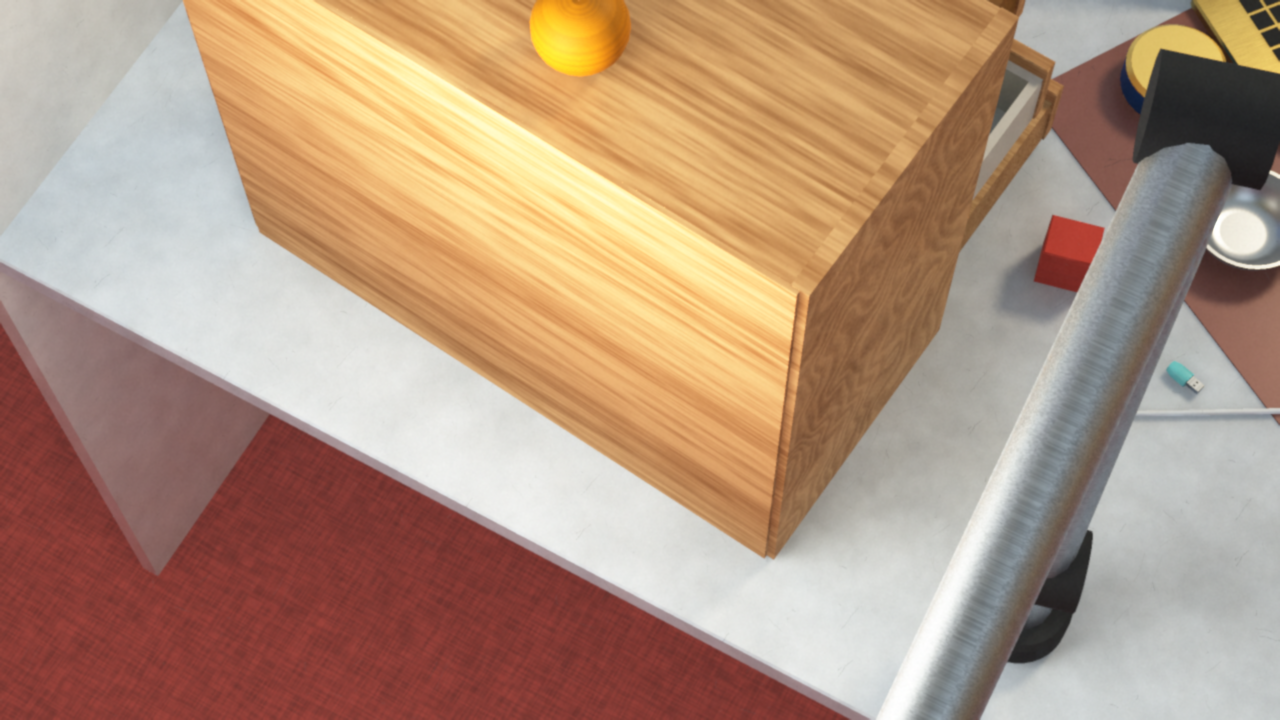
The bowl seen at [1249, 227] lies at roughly 1.9 m from the camera.
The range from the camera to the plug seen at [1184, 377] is 1.8 m.
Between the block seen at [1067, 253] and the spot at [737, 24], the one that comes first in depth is the spot at [737, 24].
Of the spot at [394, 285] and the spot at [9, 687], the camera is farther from the spot at [9, 687].
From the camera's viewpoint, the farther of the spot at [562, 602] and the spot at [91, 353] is the spot at [562, 602].
